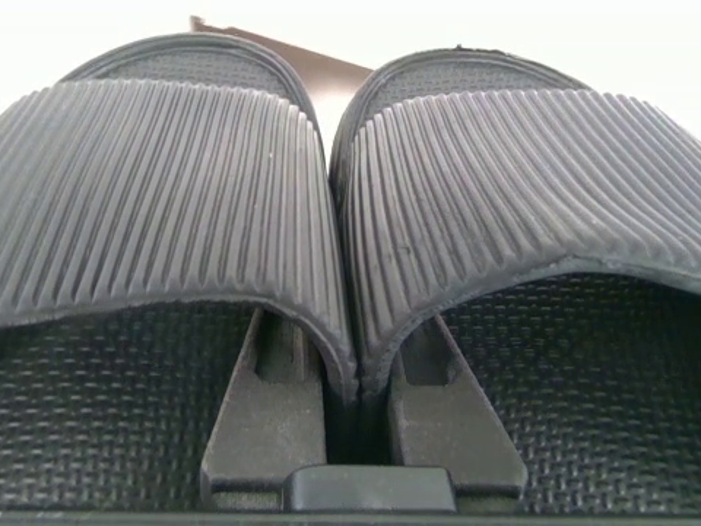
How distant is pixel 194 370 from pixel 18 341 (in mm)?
37

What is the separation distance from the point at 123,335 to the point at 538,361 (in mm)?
96

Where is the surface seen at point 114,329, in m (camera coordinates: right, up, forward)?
(-0.053, -0.015, 0.102)

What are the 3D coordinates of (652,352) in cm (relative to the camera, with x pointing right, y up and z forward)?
(7.0, -2.1, 11.9)

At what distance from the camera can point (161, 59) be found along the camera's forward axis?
13.6 cm

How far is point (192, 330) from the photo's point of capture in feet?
0.343

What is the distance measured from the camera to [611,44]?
1.771 ft

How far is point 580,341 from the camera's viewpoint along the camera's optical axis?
0.121m

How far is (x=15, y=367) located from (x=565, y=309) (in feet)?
0.416

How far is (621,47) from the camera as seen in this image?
0.540 meters

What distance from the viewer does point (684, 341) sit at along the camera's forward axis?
0.379 feet

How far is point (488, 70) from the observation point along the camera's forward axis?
0.149 meters

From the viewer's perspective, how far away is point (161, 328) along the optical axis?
0.340 feet

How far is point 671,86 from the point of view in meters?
0.563

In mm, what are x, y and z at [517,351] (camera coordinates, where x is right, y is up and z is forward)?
(39, -21, 118)
